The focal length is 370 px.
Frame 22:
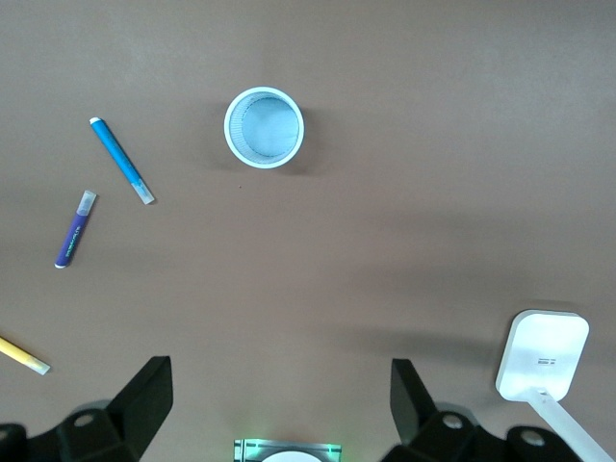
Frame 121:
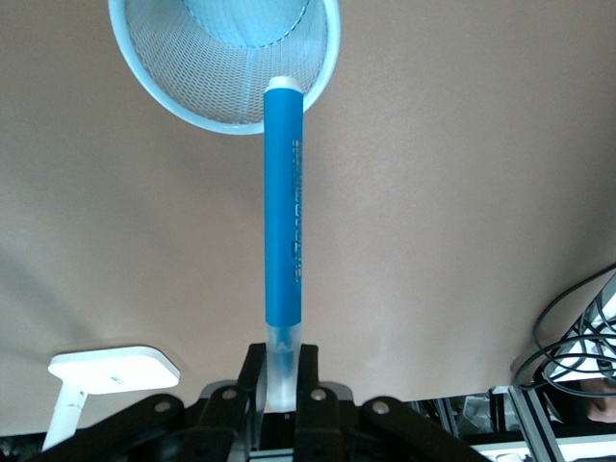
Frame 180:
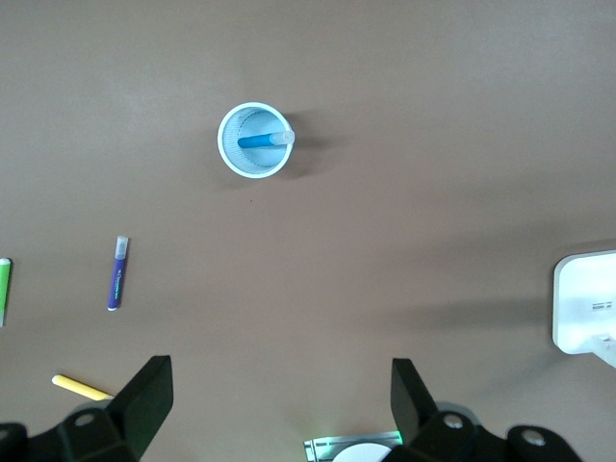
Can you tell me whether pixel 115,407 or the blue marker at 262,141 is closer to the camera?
Pixel 115,407.
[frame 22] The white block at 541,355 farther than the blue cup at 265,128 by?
9.0 cm.
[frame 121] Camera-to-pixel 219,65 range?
22.0 cm.
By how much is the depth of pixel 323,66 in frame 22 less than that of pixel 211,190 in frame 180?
7.4 cm.
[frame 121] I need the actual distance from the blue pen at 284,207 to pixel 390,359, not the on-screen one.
53.1 cm.
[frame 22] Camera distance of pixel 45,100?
50.2 cm.
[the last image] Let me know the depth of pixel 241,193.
56.8 cm.
